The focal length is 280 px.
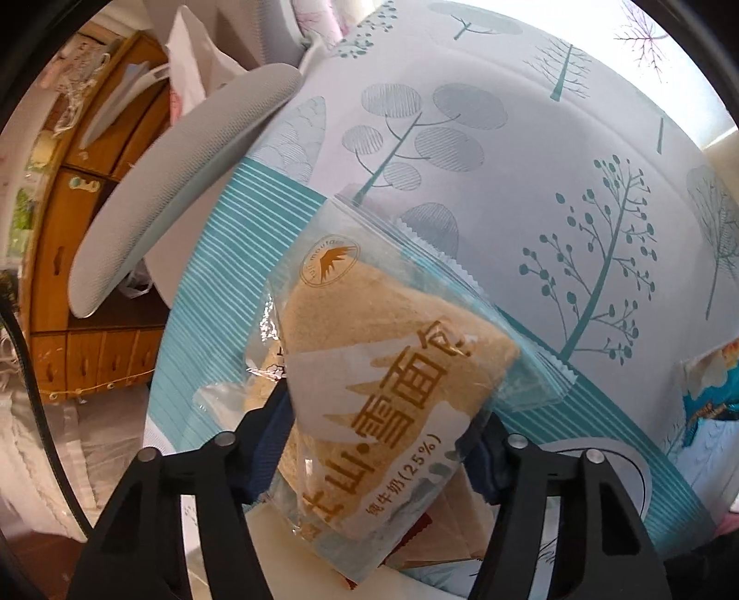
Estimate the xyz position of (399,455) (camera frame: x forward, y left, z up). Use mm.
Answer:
(79, -10, -44)

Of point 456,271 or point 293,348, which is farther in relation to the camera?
point 456,271

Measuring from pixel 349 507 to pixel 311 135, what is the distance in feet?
0.65

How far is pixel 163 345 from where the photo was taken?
194 mm

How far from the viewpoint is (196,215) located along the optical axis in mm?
410

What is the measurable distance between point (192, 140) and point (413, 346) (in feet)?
0.66

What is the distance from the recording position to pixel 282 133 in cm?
15.9

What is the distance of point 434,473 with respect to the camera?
0.08 metres

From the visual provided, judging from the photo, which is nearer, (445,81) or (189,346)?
(445,81)

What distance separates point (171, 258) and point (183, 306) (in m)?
0.37

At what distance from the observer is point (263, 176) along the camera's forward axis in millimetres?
163

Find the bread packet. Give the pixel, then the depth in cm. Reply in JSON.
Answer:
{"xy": [383, 369], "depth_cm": 8.2}

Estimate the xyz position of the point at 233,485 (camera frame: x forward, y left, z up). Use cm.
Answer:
(6.0, 3.6, -4.6)

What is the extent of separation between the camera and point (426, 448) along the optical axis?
0.258 feet

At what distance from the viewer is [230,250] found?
6.71 inches

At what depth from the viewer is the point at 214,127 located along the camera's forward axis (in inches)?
5.81

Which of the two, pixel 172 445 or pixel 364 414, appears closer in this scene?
pixel 364 414

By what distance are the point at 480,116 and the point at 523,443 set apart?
6.66 inches
